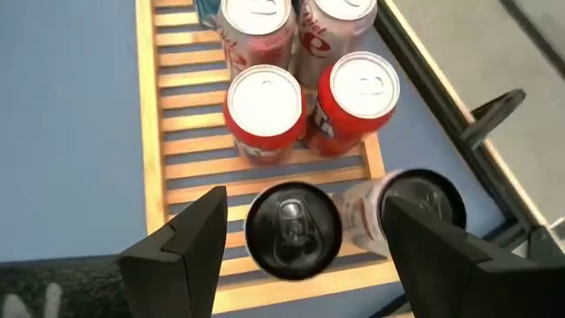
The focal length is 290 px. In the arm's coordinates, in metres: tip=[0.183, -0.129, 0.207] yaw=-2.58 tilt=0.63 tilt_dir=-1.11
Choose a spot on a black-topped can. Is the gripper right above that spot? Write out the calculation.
Black-topped can: pixel (291, 227)
Where the gripper would land: (299, 219)
Offset right in the picture ~ -0.004 m
Offset up in the picture ~ -0.005 m
Picture right, in the arm's axes = (cos(yaw), sin(yaw)) = (cos(-2.58), sin(-2.58)) = (-0.846, -0.533)
Picture up, in the arm's axes = (-sin(yaw), cos(yaw)) = (0.533, -0.846)
Move = offset right * picture right + offset up * picture up = -0.004 * (-0.846, -0.533) + (-0.005) * (0.533, -0.846) = (0.001, 0.006) m
Target = tip + move = (0.183, -0.129) + (0.001, 0.006) = (0.184, -0.123) m
Distance to move = sqrt(0.001**2 + 0.006**2) = 0.006 m
Lined up (within 0.02 m)? 0.006 < 0.02, so yes
